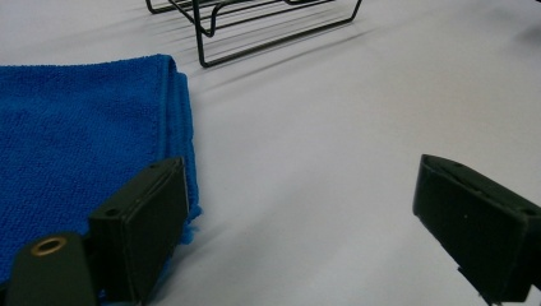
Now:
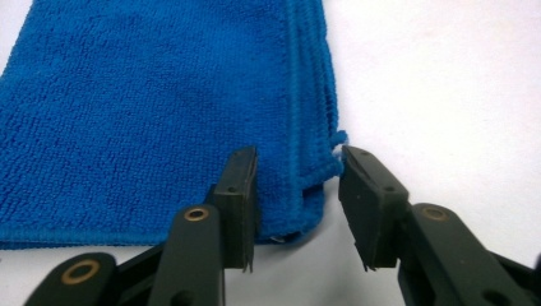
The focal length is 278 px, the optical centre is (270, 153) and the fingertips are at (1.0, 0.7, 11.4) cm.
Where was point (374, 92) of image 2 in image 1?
[230, 181]
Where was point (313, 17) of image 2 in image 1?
[181, 123]
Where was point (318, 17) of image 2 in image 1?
[186, 124]
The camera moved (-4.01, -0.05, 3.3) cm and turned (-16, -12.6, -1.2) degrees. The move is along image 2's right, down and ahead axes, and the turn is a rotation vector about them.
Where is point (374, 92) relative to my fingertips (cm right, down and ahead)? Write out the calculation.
Same point in image 1: (230, 181)
Lens distortion: small
With the camera's turn undone = (230, 181) rotated by (16, 12.6, 1.2) degrees = (292, 102)
Parallax in x = 292 - 374 = -82 px
Pixels from centre = 292 - 270 = 22 px
Depth = (focal length * move right - pixels from centre * move ahead) / parallax = (278 * (-4.01) - 22 * 3.3) / (-82) = (-1114.78 - 72.6) / (-82) = -1187.38 / (-82) = 14.5 cm
Right of the camera = (x - centre x) * depth / focal length = (374 - 270) * 14.5 / 278 = 5.4 cm
Down from the camera = (y - centre y) * depth / focal length = (92 - 153) * 14.5 / 278 = -3.2 cm
From the fingertips = (right, down, depth) - fingertips = (5.4, -3.2, 14.5) - (1.0, 0.7, 11.4) = (4.4, -3.9, 3.1) cm
Is that point where the fingertips would close? no
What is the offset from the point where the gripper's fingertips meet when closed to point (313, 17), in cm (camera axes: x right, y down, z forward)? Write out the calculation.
Same point in image 1: (181, 123)
Lens distortion: small
With the camera's turn undone = (181, 123) rotated by (16, 12.6, 1.2) degrees = (243, 42)
Parallax in x = 243 - 313 = -70 px
Pixels from centre = 243 - 270 = -27 px
Depth = (focal length * move right - pixels from centre * move ahead) / parallax = (278 * (-4.01) - (-27) * 3.3) / (-70) = (-1114.78 - (-89.1)) / (-70) = -1025.68 / (-70) = 14.7 cm
Right of the camera = (x - centre x) * depth / focal length = (313 - 270) * 14.7 / 278 = 2.3 cm
Down from the camera = (y - centre y) * depth / focal length = (17 - 153) * 14.7 / 278 = -7.2 cm
From the fingertips = (right, down, depth) - fingertips = (2.3, -7.2, 14.7) - (1.0, 0.7, 11.4) = (1.3, -7.9, 3.3) cm
Is that point where the fingertips would close? no
